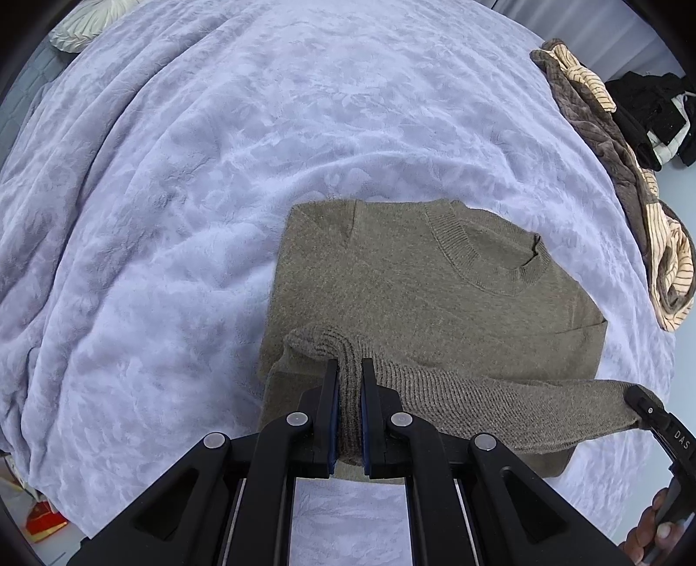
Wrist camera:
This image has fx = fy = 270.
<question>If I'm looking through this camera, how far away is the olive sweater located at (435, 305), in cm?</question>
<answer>25.1 centimetres</answer>
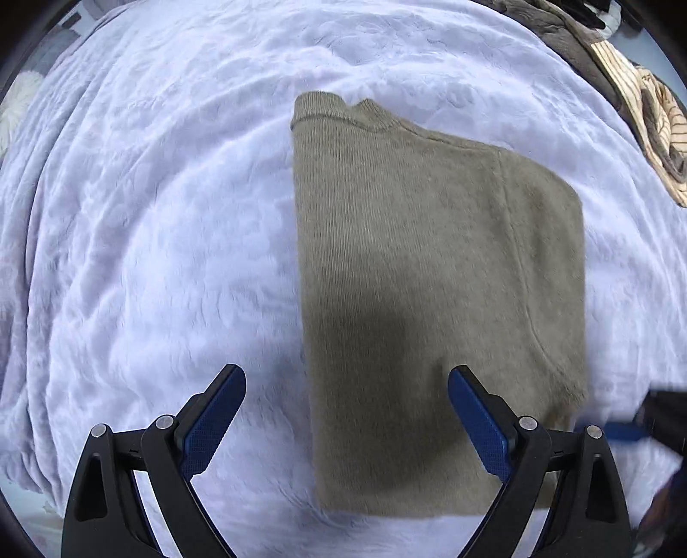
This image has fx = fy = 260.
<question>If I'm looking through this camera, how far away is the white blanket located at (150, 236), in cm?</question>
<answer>18.1 centimetres</answer>
